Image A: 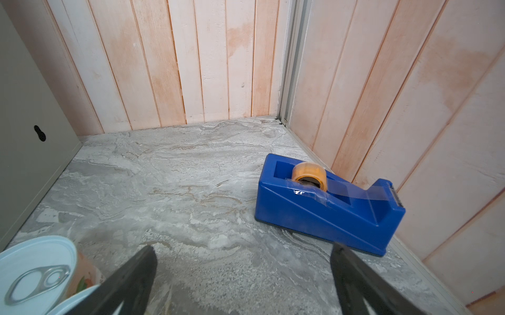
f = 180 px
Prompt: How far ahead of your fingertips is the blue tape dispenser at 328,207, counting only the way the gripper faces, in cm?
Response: Estimated 8.2 cm.

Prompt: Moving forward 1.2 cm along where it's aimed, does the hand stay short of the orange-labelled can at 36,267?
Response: yes

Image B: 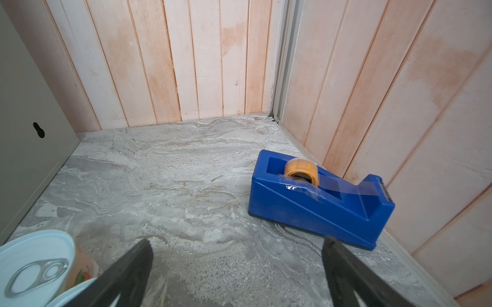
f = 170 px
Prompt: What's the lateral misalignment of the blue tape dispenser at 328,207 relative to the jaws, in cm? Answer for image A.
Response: Just about 9.7 cm right.

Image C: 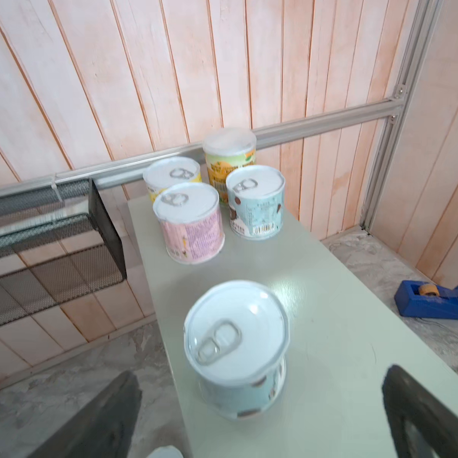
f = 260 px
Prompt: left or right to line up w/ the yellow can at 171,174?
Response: Hmm, left.

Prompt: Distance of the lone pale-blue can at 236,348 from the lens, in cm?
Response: Roughly 17.4 cm from the viewpoint.

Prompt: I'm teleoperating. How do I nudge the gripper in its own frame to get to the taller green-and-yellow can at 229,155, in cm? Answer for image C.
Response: Estimate: 3.8 cm left, 2.5 cm up and 28.9 cm forward.

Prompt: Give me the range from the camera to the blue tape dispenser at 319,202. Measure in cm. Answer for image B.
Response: Roughly 18.9 cm.

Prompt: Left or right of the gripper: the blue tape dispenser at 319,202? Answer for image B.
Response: Hmm, right.

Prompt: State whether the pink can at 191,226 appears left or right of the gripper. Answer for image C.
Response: It's left for the pink can at 191,226.

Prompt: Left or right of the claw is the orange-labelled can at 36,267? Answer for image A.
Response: left

